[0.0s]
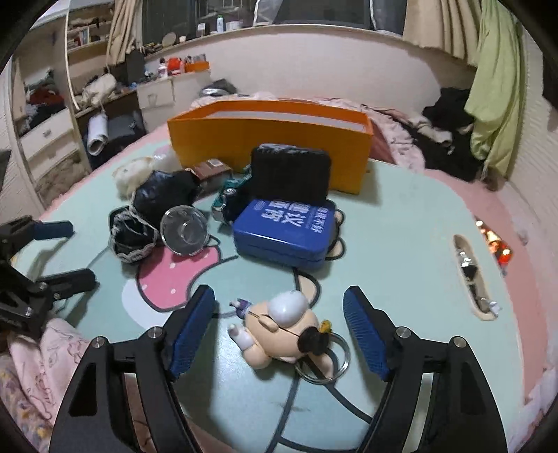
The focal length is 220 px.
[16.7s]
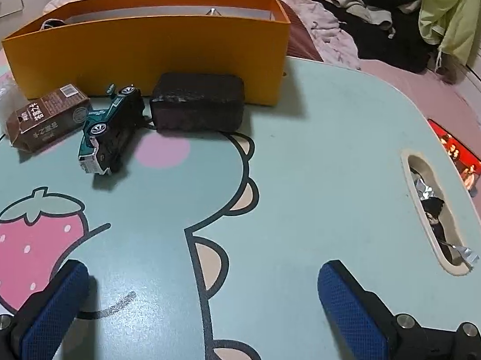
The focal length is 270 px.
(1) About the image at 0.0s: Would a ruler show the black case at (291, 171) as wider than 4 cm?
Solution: Yes.
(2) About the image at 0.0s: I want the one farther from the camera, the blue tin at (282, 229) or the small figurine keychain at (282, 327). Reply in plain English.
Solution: Comparing the blue tin at (282, 229) with the small figurine keychain at (282, 327), the object at greater depth is the blue tin.
